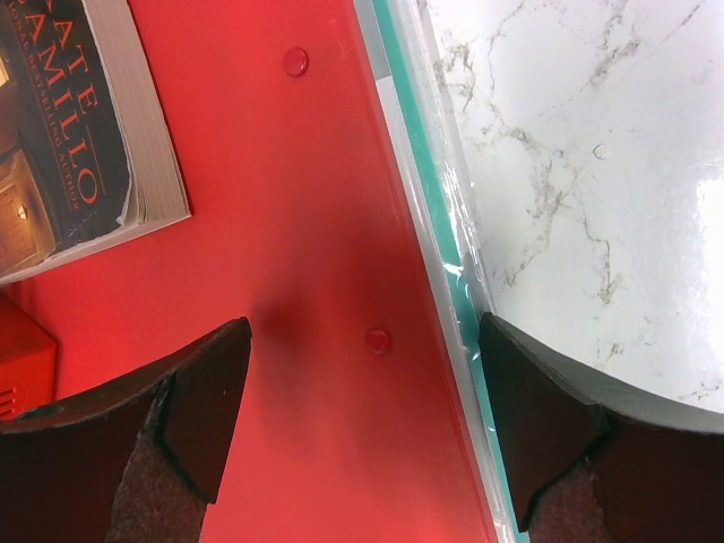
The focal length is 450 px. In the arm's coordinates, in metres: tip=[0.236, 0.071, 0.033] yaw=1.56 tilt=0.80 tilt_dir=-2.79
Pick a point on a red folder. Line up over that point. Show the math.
Red folder: at (283, 226)
Spot straight below the gripper: (363, 328)
Offset right in the picture: about -0.028 m
Offset up in the picture: about 0.034 m
Picture right, in the arm's axes = (cos(yaw), sin(yaw)) = (cos(1.56), sin(1.56)) = (0.011, 1.000)
Picture up, in the arm's axes = (-sin(yaw), cos(yaw)) = (-1.000, 0.011)
Move = offset right * picture right + offset up * picture up = -0.028 * (0.011, 1.000) + 0.034 * (-1.000, 0.011) = (-0.034, -0.028) m
Target = tip + move = (0.236, 0.071) + (-0.034, -0.028) = (0.202, 0.043) m
Distance to move = sqrt((-0.034)^2 + (-0.028)^2) = 0.044 m
Lined up before the move (within 0.02 m)? 0.044 >= 0.02, so no
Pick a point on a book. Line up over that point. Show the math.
Book: at (68, 136)
Spot straight below the gripper: (363, 328)
Offset right in the picture: about -0.104 m
Offset up in the picture: about 0.066 m
Picture right, in the arm's axes = (cos(yaw), sin(yaw)) = (cos(1.56), sin(1.56)) = (0.011, 1.000)
Picture up, in the arm's axes = (-sin(yaw), cos(yaw)) = (-1.000, 0.011)
Move = offset right * picture right + offset up * picture up = -0.104 * (0.011, 1.000) + 0.066 * (-1.000, 0.011) = (-0.067, -0.103) m
Target = tip + move = (0.236, 0.071) + (-0.067, -0.103) = (0.169, -0.032) m
Distance to move = sqrt((-0.067)^2 + (-0.103)^2) = 0.123 m
Lined up before the move (within 0.02 m)? 0.123 >= 0.02, so no
